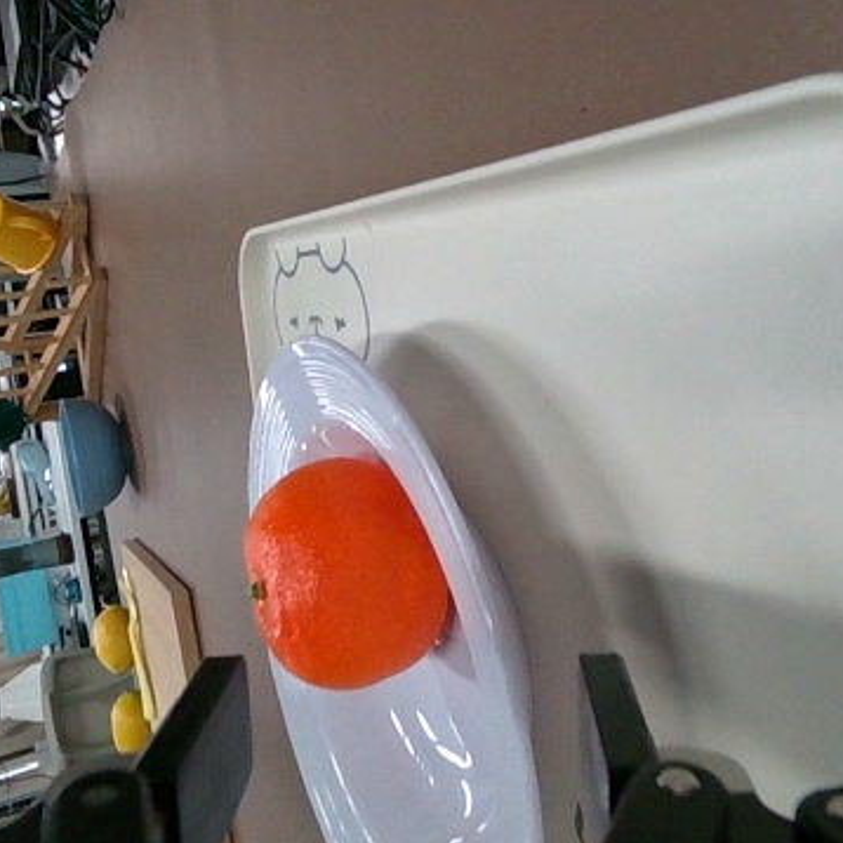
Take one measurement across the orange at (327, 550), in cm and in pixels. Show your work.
Physical size ≈ 6.9 cm
Edge pixels: (289, 475), (390, 675)
Size in the image = √((390 − 289)² + (675 − 475)²) = 224 px
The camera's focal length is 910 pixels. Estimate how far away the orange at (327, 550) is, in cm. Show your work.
Distance = focal length × physical size / size in the image = 910 × 6.9 / 224 = 28.0 cm
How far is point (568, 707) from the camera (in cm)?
25.7
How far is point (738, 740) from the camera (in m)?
0.197
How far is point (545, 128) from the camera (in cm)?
23.4
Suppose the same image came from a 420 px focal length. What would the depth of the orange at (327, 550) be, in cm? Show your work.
Distance = focal length × physical size / size in the image = 420 × 6.9 / 224 = 12.9 cm
